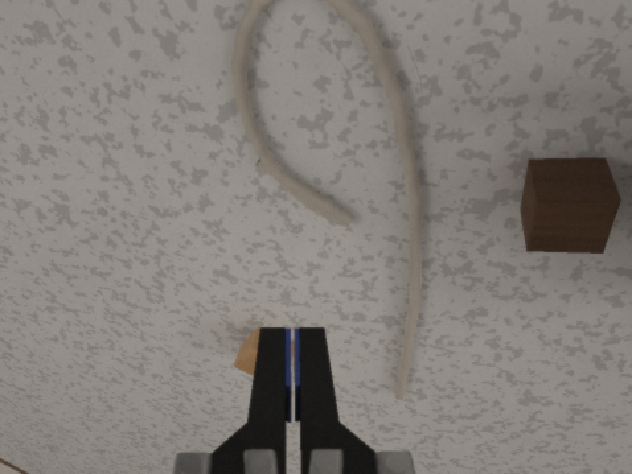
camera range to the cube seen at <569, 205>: 166 millimetres
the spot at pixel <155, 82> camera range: 189 millimetres
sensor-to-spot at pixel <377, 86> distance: 174 millimetres
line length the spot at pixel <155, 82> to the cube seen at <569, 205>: 154 millimetres
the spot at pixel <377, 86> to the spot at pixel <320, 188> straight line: 53 millimetres
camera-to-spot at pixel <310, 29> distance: 164 millimetres
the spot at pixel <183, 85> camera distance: 188 millimetres
